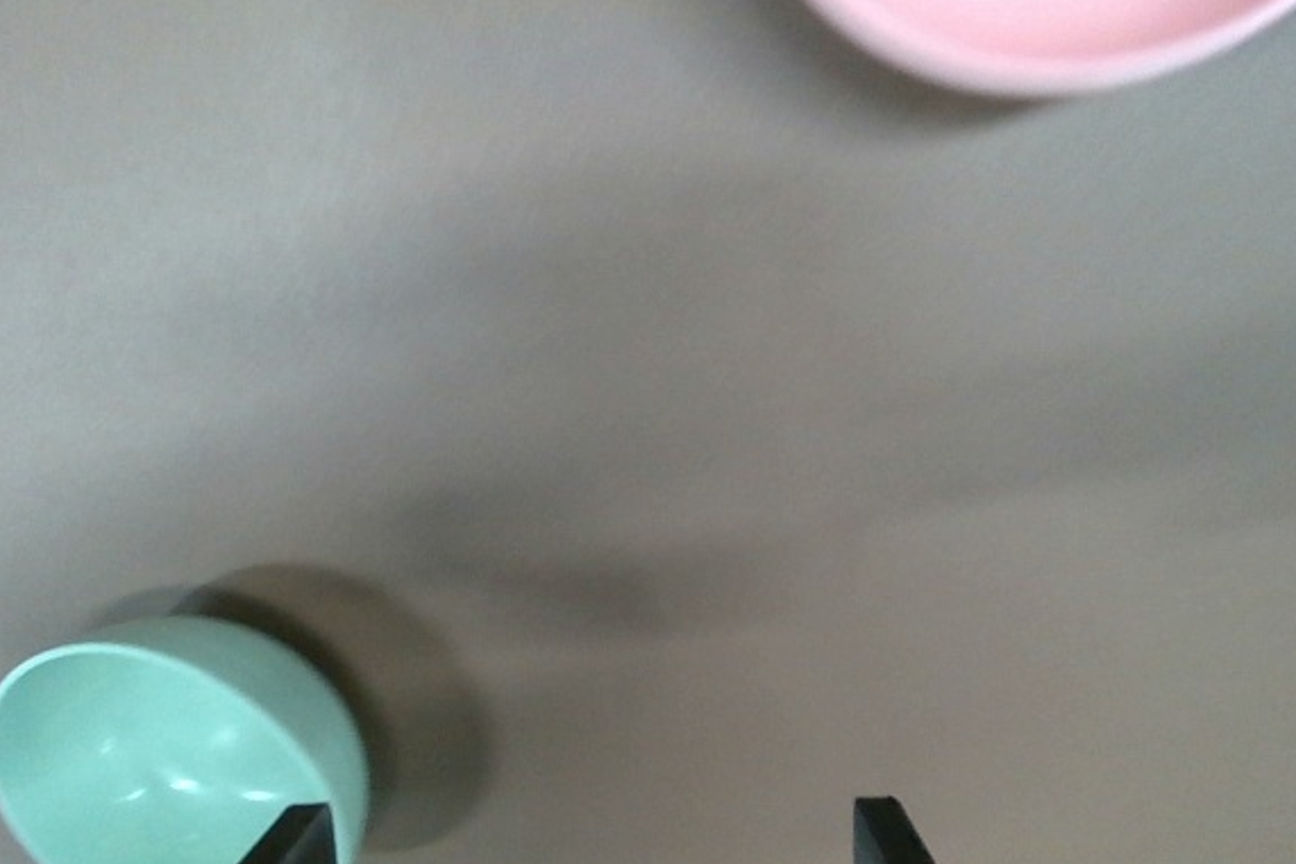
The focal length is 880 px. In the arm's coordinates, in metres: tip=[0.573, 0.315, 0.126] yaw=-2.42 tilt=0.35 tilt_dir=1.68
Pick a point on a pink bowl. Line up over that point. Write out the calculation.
Pink bowl: pixel (981, 17)
Where the gripper would land: (702, 517)
Gap right in the image ≈ 0.065 m
Gap up in the image ≈ 0.140 m
Image right, in the arm's axes = (cos(yaw), sin(yaw)) = (cos(-2.42), sin(-2.42)) = (-0.751, -0.661)
Image up, in the arm's axes = (-sin(yaw), cos(yaw)) = (0.661, -0.751)
Move = gap right * image right + gap up * image up = 0.065 * (-0.751, -0.661) + 0.140 * (0.661, -0.751) = (0.044, -0.148) m
Target = tip + move = (0.573, 0.315) + (0.044, -0.148) = (0.617, 0.167) m
Length of the move = sqrt(0.044^2 + (-0.148)^2) = 0.154 m
Lined up before the move (within 0.02 m)? 0.154 >= 0.02, so no
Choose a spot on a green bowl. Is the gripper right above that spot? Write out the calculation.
Green bowl: pixel (148, 742)
Where the gripper would land: (702, 517)
Gap right in the image ≈ -0.228 m
Gap up in the image ≈ -0.115 m
Image right, in the arm's axes = (cos(yaw), sin(yaw)) = (cos(-2.42), sin(-2.42)) = (-0.751, -0.661)
Image up, in the arm's axes = (-sin(yaw), cos(yaw)) = (0.661, -0.751)
Move = gap right * image right + gap up * image up = -0.228 * (-0.751, -0.661) + (-0.115) * (0.661, -0.751) = (0.095, 0.237) m
Target = tip + move = (0.573, 0.315) + (0.095, 0.237) = (0.668, 0.552) m
Length of the move = sqrt(0.095^2 + 0.237^2) = 0.255 m
Lined up (within 0.02 m)? 0.255 >= 0.02, so no
